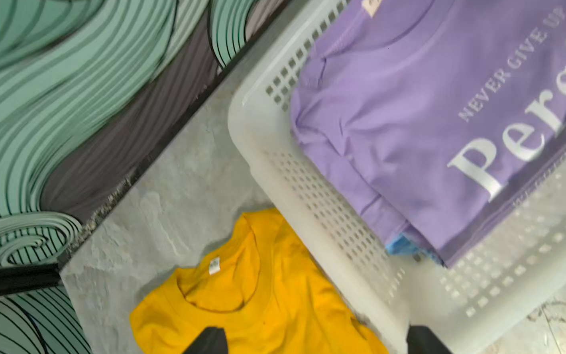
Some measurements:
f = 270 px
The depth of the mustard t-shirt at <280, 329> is 11.9 inches.
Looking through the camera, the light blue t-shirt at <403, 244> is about 9.9 inches away.
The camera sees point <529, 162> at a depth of 7.5 inches.
